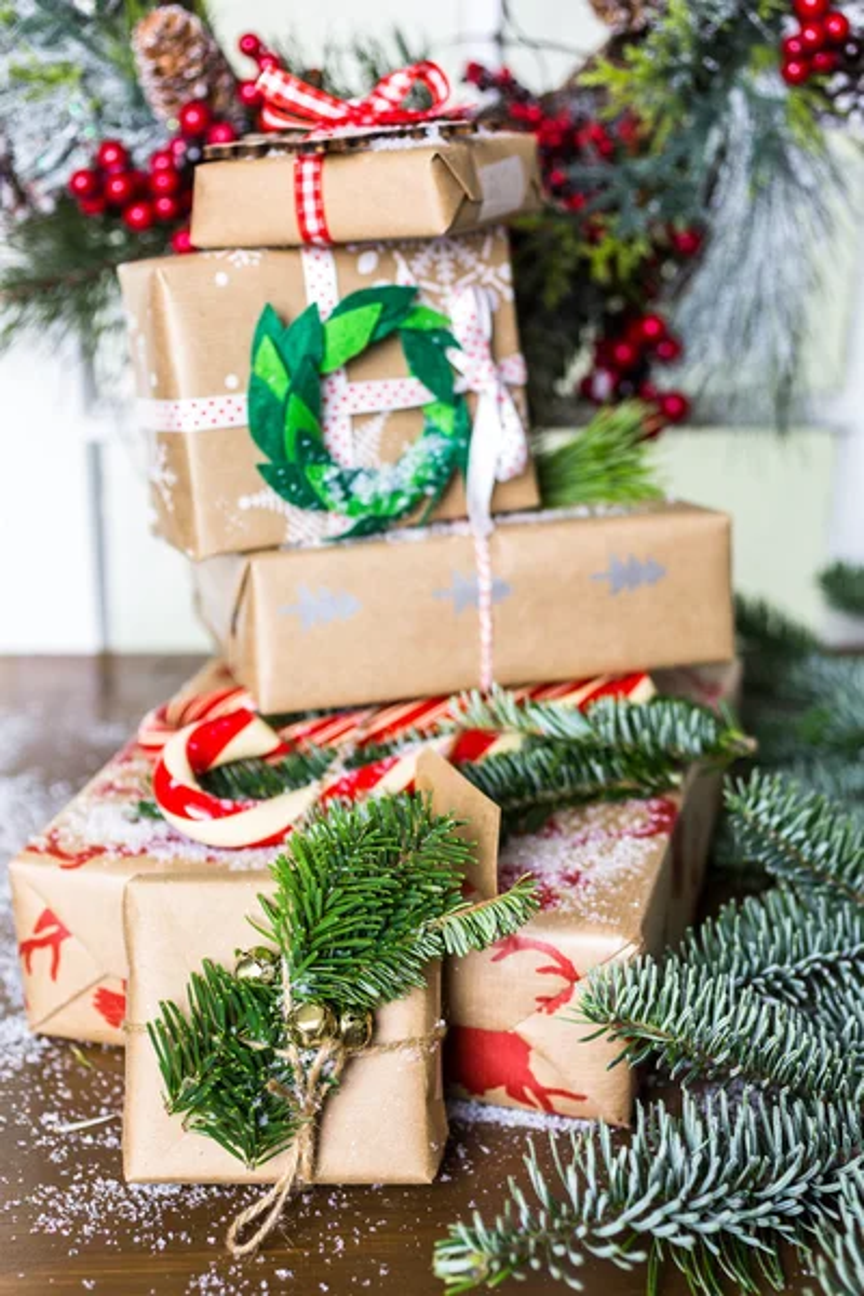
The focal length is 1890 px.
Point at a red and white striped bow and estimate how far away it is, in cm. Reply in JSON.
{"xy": [348, 113], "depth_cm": 74.6}
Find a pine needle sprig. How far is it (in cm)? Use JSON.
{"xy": [612, 724], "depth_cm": 74.1}
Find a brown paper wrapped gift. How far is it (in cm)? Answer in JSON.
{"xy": [437, 621], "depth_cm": 77.0}
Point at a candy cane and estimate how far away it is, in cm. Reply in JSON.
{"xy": [255, 815], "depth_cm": 70.1}
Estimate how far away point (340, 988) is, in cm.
61.0
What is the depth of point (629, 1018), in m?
0.616
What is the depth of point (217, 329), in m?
0.735
